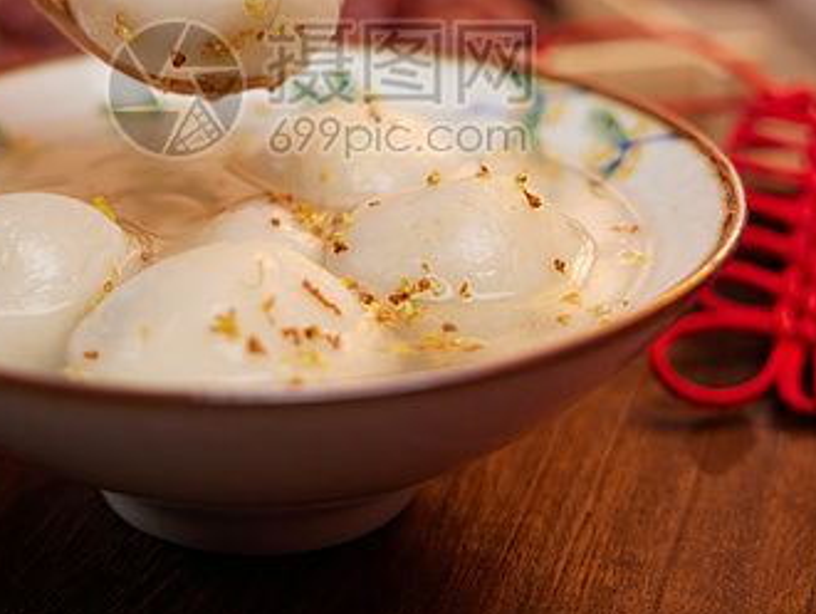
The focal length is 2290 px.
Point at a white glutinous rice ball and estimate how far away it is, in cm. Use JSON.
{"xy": [228, 323], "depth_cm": 31.4}
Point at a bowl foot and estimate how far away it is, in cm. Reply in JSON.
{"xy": [260, 523], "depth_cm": 33.1}
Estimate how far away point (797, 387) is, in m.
0.385
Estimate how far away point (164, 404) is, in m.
0.288
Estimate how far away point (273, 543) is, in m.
0.335
